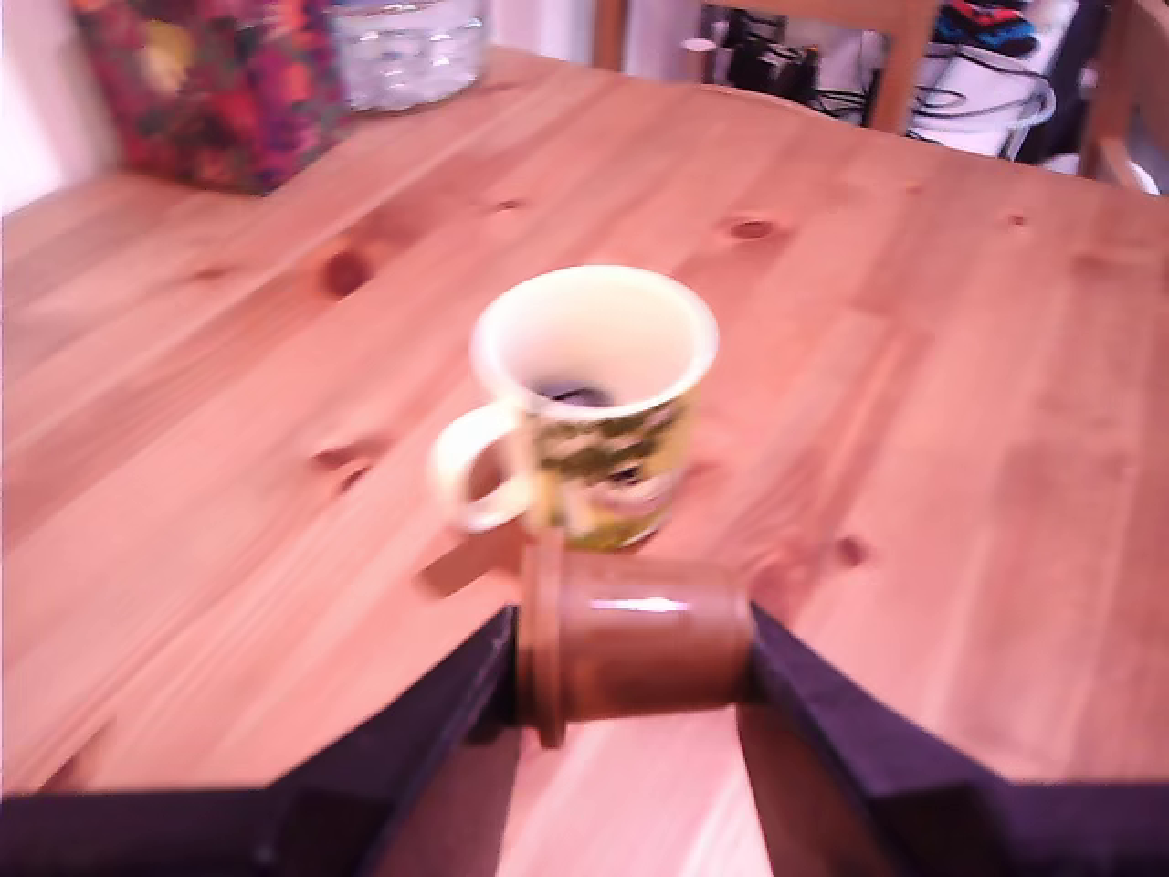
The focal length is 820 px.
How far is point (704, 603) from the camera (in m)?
0.11
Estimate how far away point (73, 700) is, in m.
0.28
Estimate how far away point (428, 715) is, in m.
0.09
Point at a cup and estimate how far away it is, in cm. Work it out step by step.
Position in the image: (614, 337)
Opposite edges: (538, 530), (610, 266)
Span in the image = sqrt((610 - 538)**2 + (530 - 266)**2) = 274 px
True span ~ 10.6 cm
Distance = focal length * true span / span in the image = 820 * 10.6 / 274 = 31.7 cm
